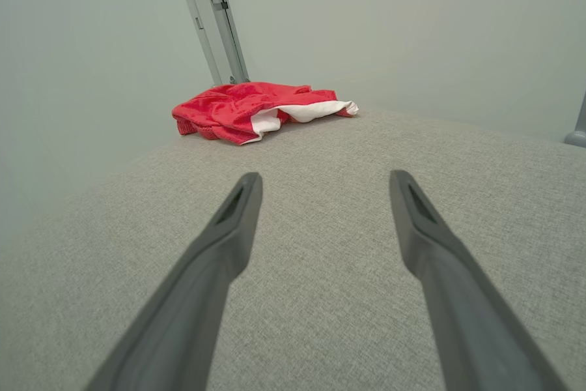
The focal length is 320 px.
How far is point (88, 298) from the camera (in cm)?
26.7
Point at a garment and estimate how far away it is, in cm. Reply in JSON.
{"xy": [271, 106], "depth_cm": 42.6}
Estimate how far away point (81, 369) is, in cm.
22.0
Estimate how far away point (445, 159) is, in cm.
33.0
